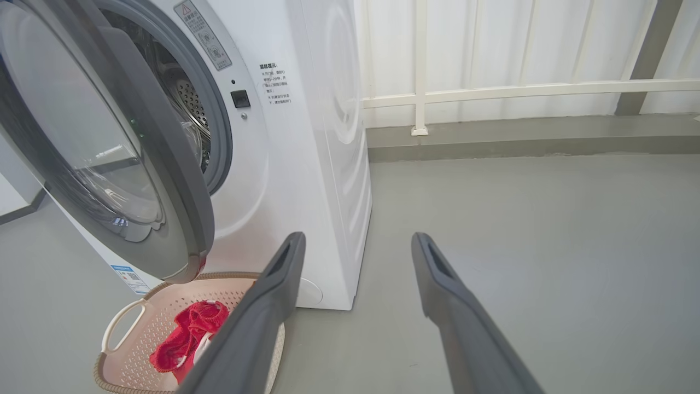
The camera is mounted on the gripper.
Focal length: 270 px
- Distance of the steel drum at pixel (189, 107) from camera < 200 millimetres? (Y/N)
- N
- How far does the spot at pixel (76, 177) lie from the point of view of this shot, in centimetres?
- The spot at pixel (76, 177) sits about 42.8 centimetres away.
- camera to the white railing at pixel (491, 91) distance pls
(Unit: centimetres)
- It's 96.4 centimetres away.
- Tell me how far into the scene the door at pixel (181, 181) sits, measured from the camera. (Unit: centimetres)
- Roughly 23.7 centimetres.
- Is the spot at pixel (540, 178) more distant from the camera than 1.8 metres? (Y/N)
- N
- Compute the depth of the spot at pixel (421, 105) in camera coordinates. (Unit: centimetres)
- 101.0 centimetres, roughly.
